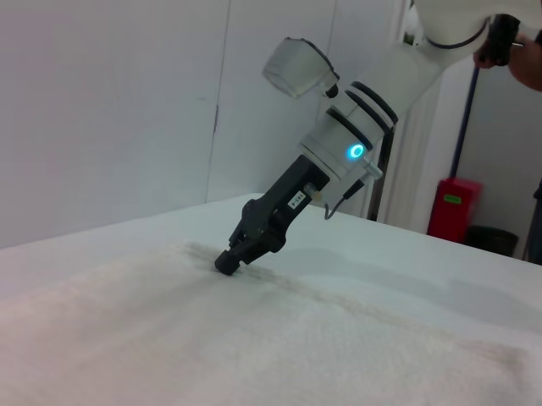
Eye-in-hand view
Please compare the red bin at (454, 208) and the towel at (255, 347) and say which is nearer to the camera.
the towel

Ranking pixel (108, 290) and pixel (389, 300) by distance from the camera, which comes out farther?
pixel (389, 300)

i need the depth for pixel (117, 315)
0.416 m

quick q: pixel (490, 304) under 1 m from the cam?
yes

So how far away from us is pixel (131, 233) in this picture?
0.639 m

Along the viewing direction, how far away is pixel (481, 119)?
3.180 m

